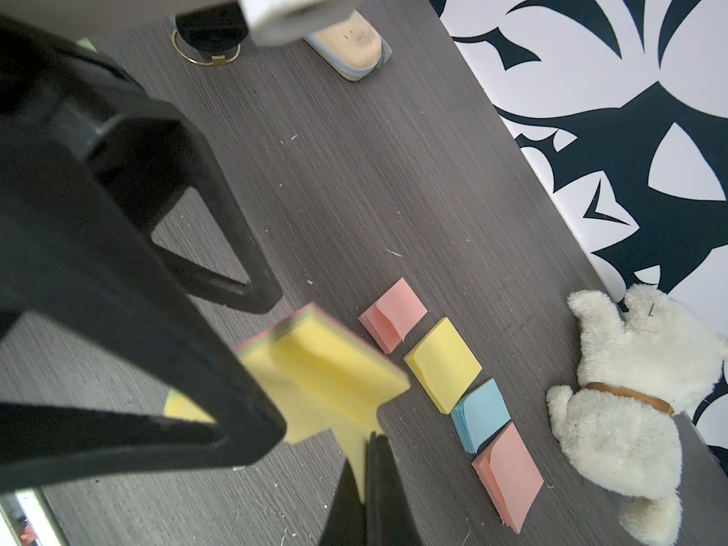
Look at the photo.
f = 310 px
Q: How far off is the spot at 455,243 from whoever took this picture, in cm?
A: about 42.9 cm
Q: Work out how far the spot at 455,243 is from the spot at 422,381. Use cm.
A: about 18.4 cm
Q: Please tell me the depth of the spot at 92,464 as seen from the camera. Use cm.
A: about 6.9 cm
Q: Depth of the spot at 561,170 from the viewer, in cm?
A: about 52.2 cm
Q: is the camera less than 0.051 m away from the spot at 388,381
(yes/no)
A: no
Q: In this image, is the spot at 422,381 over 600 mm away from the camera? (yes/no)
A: no
